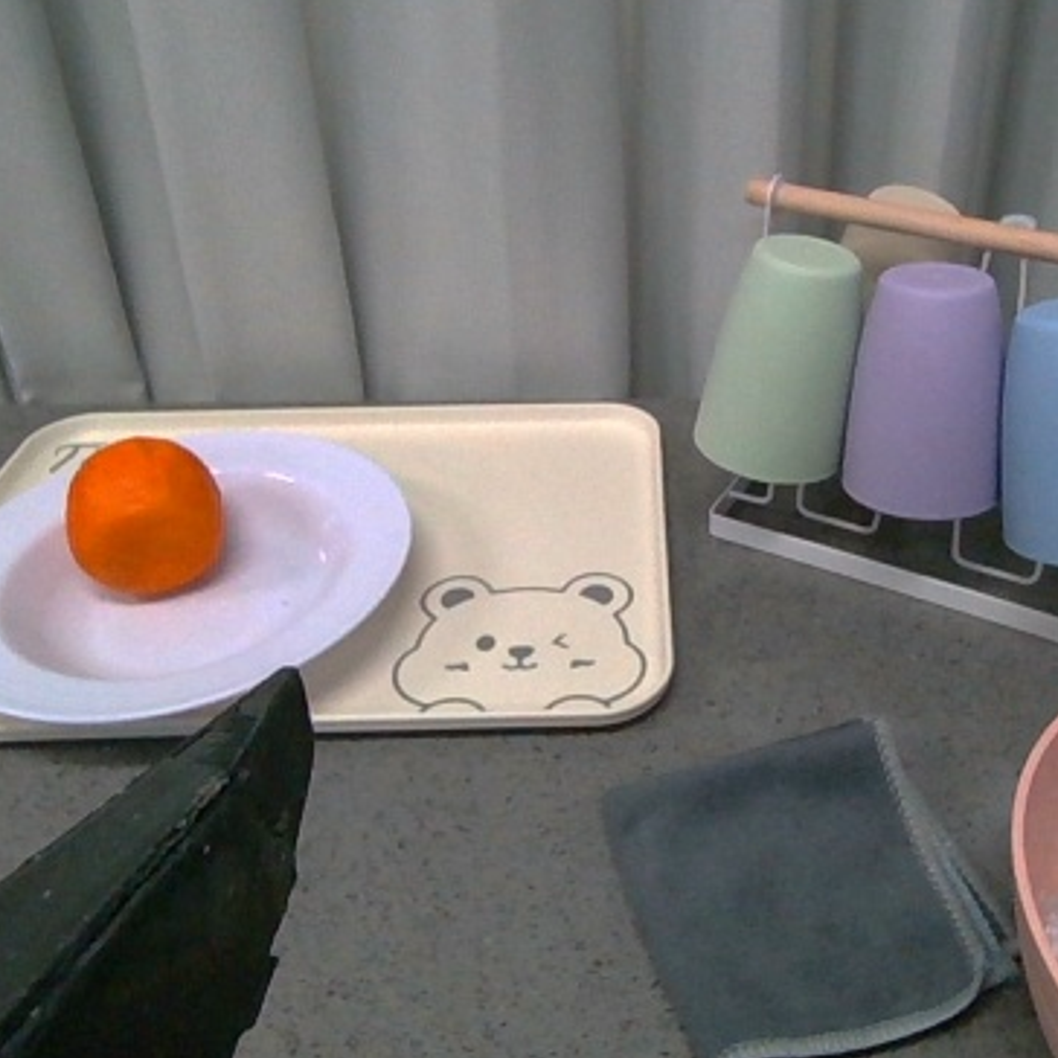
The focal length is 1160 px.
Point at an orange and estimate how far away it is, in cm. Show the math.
Position in the image: (140, 495)
Edge pixels: (143, 437), (143, 597)
Apparent size = 597 - 437 = 160 px
True size ≈ 7.9 cm
Depth = focal length · true size / apparent size = 1160 · 7.9 / 160 = 57.3 cm
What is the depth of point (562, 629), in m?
0.566
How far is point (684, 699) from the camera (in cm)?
52.9
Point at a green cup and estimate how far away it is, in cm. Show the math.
Position in the image: (774, 402)
Edge pixels: (762, 482), (797, 237)
Apparent size = √((797 - 762)² + (482 - 237)²) = 247 px
True size ≈ 12.2 cm
Depth = focal length · true size / apparent size = 1160 · 12.2 / 247 = 57.3 cm
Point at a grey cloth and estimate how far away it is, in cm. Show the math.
Position in the image: (815, 917)
Edge pixels: (647, 945), (958, 858)
Apparent size = √((958 - 647)² + (945 - 858)²) = 323 px
True size ≈ 12.0 cm
Depth = focal length · true size / apparent size = 1160 · 12.0 / 323 = 43.1 cm
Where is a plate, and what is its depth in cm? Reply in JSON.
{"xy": [39, 643], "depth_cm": 54.3}
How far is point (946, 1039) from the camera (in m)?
0.386
